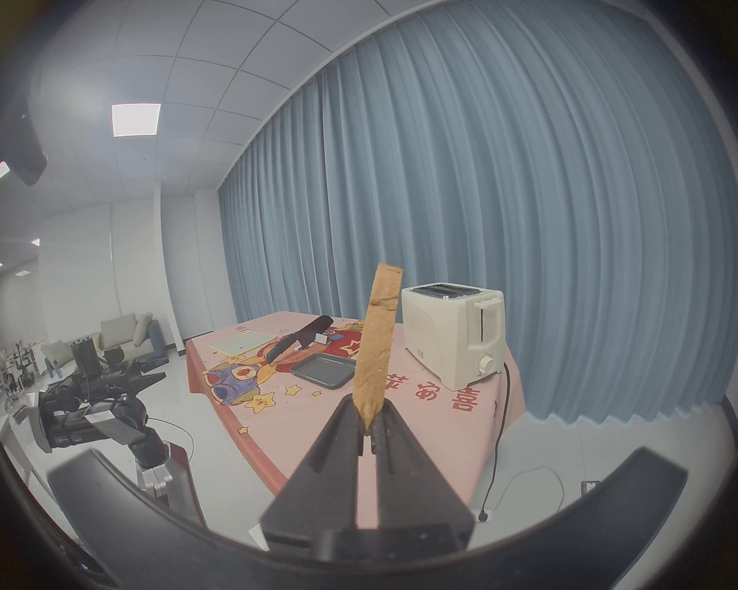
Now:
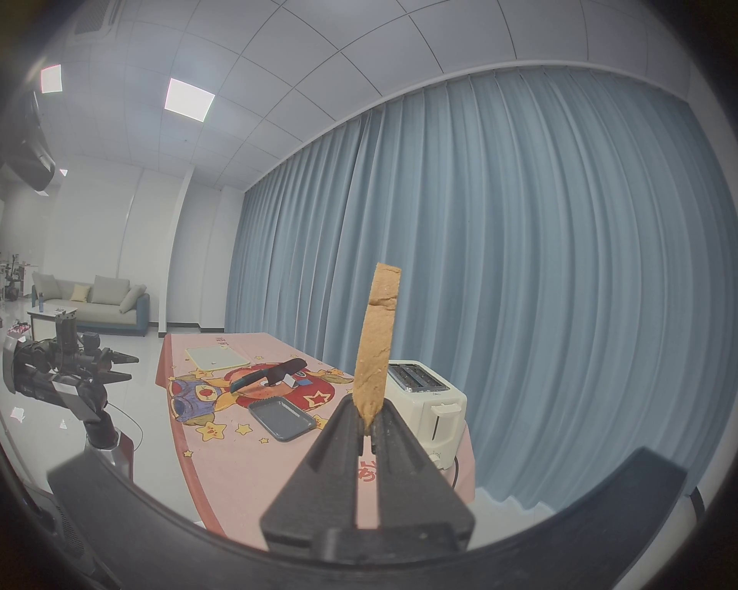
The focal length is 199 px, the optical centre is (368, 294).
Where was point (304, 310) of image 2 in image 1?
[311, 281]
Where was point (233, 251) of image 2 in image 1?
[224, 250]
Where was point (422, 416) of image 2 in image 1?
[467, 314]
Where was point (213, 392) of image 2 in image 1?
[251, 369]
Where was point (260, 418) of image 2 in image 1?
[306, 376]
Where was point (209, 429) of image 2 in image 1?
[257, 401]
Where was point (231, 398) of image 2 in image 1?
[271, 369]
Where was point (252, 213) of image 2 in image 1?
[231, 207]
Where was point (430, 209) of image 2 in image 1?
[412, 148]
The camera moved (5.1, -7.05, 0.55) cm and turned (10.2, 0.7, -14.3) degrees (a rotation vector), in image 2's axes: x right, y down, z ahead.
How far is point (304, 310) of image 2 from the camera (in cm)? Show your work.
Same point in image 1: (311, 281)
Lens distortion: small
Without the rotation = (311, 281) rotated by (-10.2, -0.7, 14.3) degrees = (309, 302)
Disparity in y = 302 - 310 = -8 px, too small to triangulate
Depth: about 173.0 cm
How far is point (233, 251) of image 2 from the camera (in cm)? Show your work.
Same point in image 1: (224, 250)
Lens distortion: too large to triangulate
Depth: about 339.8 cm
